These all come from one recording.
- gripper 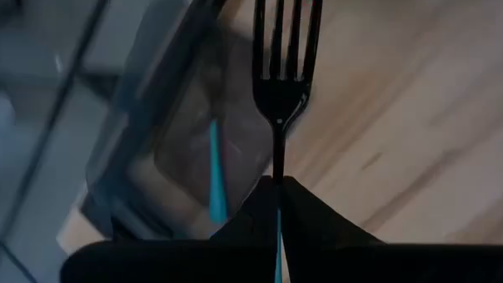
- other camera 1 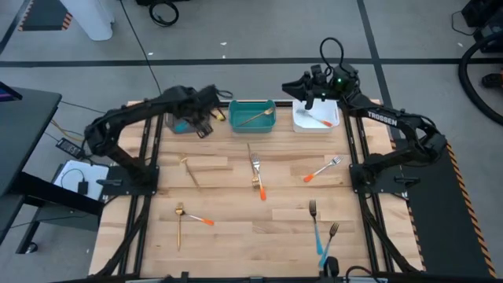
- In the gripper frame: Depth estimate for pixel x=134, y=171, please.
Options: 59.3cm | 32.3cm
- 32.3cm
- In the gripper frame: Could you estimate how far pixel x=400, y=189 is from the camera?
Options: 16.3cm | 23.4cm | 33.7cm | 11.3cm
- 23.4cm
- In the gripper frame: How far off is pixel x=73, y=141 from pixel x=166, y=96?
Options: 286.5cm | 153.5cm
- 153.5cm
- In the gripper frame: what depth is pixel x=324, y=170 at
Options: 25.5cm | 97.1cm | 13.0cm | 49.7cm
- 25.5cm
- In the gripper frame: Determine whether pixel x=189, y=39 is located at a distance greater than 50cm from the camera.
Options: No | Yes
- No
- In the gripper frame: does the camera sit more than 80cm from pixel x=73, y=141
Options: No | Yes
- Yes
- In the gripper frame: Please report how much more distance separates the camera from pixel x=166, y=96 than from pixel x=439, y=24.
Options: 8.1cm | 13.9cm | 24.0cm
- 8.1cm
